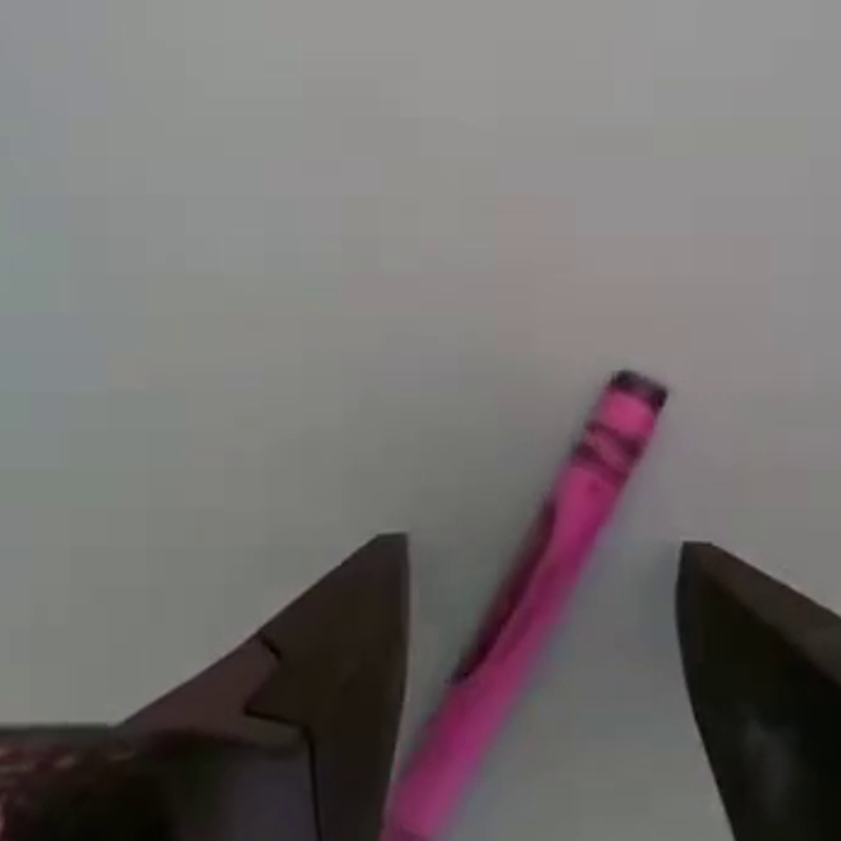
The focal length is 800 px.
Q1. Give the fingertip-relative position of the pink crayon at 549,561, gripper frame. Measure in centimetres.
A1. 0.0 centimetres right, 0.4 centimetres up, 0.1 centimetres back

